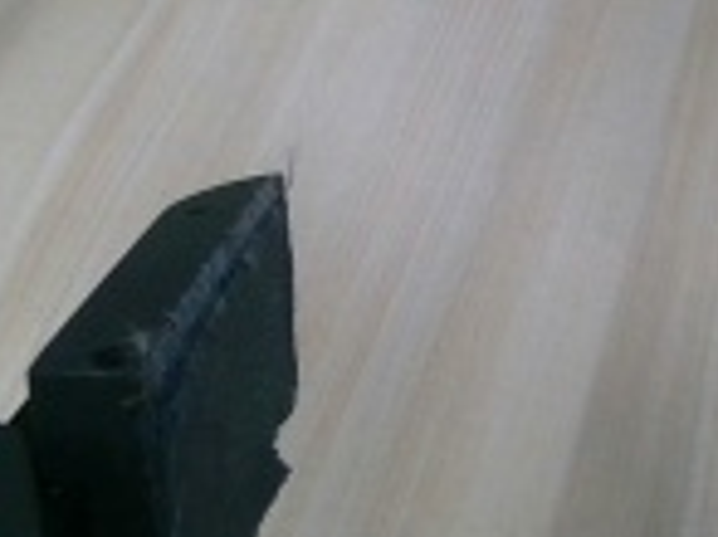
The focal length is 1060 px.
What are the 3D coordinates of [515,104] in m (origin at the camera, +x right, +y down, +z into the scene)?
(0.034, -0.035, 0.222)

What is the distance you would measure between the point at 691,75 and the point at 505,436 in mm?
90

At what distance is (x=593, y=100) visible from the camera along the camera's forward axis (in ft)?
0.720

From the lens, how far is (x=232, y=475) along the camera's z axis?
0.290 feet

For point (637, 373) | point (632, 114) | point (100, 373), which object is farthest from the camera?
point (632, 114)

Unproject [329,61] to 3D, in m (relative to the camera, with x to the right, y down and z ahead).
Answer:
(-0.006, -0.046, 0.236)

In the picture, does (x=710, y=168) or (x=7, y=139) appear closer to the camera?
(x=710, y=168)

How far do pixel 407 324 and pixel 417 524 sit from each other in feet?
0.123

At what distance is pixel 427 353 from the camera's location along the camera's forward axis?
19.7cm

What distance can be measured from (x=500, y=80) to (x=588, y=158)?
0.091 feet

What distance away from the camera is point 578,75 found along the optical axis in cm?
22.3

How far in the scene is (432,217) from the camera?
0.693 feet

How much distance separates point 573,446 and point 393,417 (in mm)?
32

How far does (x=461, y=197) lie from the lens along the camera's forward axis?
0.697 feet

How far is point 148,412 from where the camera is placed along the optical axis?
0.240 feet

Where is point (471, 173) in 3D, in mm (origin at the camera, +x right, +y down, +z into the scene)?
(23, -20, 215)

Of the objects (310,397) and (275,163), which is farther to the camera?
(275,163)

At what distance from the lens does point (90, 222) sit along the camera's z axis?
0.224 meters

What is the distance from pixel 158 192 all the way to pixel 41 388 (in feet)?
0.504

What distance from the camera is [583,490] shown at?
0.180 metres

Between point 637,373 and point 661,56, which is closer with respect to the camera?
point 637,373

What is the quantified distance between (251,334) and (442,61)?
149 millimetres

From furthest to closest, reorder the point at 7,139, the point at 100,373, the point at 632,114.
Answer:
the point at 7,139 > the point at 632,114 > the point at 100,373
